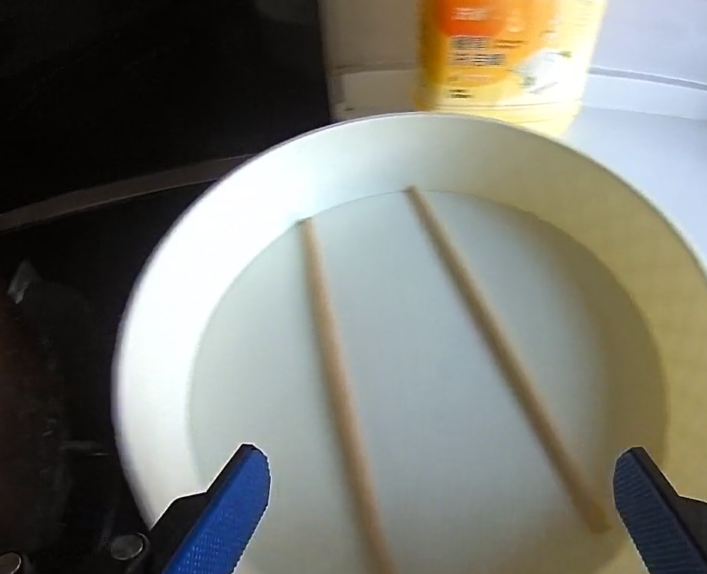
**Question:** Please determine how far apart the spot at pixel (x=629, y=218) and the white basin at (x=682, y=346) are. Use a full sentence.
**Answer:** The spot at pixel (x=629, y=218) and the white basin at (x=682, y=346) sit about 0.080m from each other.

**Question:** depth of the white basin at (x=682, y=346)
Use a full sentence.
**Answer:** The camera is separated from the white basin at (x=682, y=346) by 0.207m.

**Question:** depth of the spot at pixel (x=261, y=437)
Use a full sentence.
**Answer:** The range from the camera to the spot at pixel (x=261, y=437) is 0.225m.

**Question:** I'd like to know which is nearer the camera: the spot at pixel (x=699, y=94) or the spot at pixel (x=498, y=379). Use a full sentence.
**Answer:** Weighing the spot at pixel (x=699, y=94) against the spot at pixel (x=498, y=379) for camera distance, the nearer is the spot at pixel (x=498, y=379).

